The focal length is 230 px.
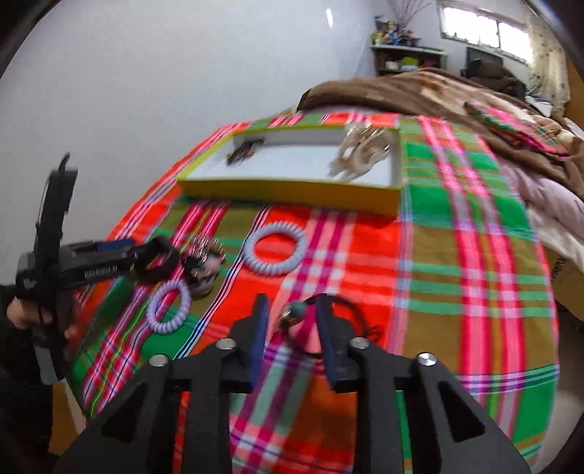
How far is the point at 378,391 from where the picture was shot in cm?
5.3

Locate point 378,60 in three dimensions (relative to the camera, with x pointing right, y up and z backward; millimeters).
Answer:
(883, 1852, -1555)

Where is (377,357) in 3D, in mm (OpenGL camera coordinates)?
(32, -41, -70)

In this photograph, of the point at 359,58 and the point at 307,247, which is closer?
the point at 307,247

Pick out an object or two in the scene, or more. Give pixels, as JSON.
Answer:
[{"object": "black hair tie", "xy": [350, 310]}]

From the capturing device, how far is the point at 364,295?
14.9 cm

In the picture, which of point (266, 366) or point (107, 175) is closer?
point (266, 366)

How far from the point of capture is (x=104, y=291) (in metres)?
0.20

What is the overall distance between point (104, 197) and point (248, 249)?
2.881 ft

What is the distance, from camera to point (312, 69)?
1.15m

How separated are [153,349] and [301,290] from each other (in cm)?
13.4

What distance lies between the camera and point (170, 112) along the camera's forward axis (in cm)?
72.3

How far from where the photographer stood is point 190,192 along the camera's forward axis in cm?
27.7

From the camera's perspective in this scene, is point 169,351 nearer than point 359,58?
Yes

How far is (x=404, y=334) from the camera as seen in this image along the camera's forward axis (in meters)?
0.12

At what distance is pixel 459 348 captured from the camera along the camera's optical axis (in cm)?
10.4

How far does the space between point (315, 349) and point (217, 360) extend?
78mm

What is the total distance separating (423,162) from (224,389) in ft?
0.98
